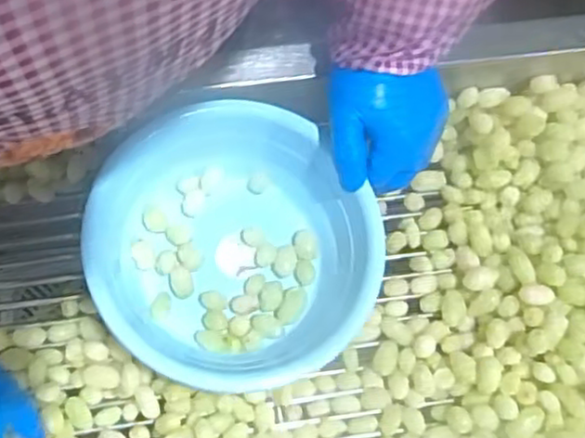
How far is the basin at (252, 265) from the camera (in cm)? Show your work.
Opposite edges: (81, 246), (385, 246)
Actual span ≈ 23.9 cm
Span in the image = 385 - 81 = 304 px
Focal length ≈ 690 px
Distance from the camera = focal length · actual span / span in the image = 690 · 23.9 / 304 = 54.2 cm
